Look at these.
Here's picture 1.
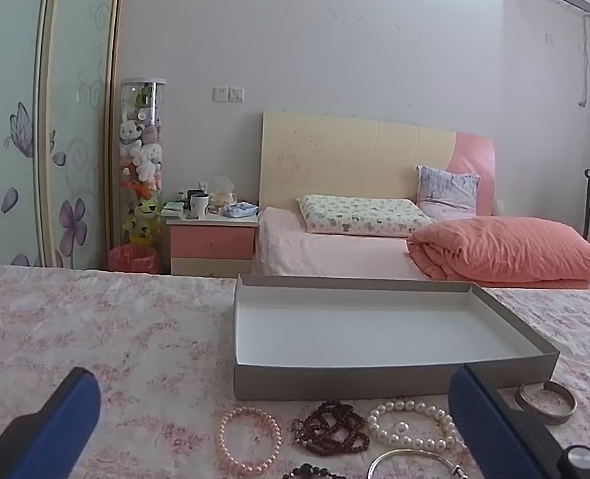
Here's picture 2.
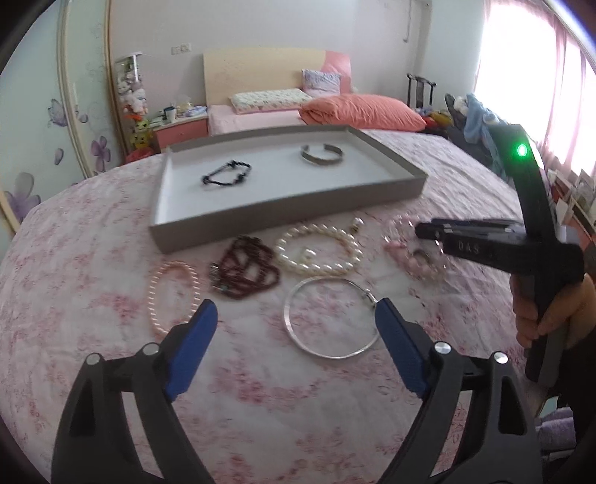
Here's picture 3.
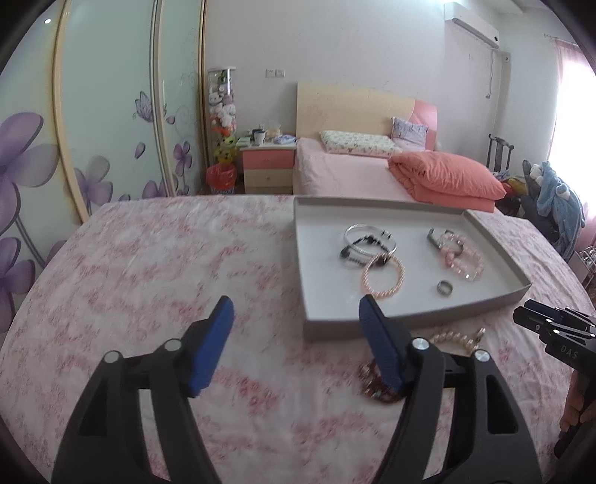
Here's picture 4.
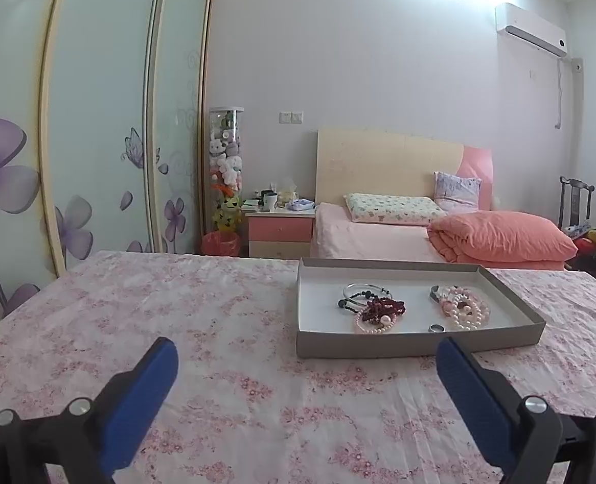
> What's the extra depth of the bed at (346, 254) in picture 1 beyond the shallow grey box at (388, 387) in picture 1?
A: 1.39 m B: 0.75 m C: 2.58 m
A
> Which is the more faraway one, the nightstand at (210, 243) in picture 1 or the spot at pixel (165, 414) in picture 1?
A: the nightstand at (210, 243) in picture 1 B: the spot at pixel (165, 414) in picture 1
A
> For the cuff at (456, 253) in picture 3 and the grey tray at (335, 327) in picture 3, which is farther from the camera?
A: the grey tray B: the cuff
B
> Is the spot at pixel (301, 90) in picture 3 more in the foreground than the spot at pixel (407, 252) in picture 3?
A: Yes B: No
B
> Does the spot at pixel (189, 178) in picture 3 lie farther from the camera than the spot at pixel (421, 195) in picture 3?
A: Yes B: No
A
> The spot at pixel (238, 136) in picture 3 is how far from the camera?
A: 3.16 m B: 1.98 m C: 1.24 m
B
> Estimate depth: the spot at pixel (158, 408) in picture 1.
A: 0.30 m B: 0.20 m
A
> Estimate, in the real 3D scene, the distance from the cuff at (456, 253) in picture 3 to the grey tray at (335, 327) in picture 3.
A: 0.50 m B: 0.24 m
B
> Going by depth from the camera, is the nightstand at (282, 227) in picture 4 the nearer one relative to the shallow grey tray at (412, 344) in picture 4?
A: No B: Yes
A
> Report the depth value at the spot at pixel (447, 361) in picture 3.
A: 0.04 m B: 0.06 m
B
